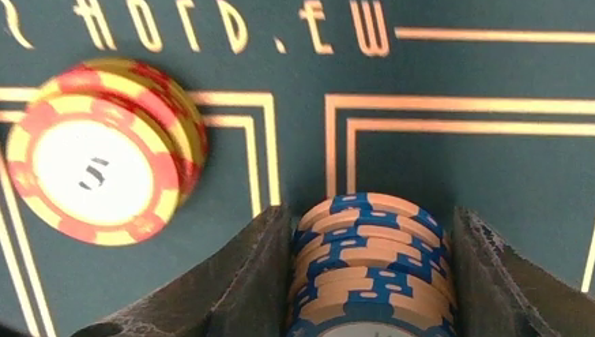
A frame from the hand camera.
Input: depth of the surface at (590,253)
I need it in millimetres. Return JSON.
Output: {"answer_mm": 153}
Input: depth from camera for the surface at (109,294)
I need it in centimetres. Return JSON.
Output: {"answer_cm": 18.1}
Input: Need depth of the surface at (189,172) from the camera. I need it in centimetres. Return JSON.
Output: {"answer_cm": 14.7}
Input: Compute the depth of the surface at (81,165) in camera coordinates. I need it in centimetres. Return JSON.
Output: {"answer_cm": 14.4}
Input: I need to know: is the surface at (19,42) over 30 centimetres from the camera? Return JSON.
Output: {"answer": false}
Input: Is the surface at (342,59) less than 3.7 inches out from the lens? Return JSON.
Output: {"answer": false}
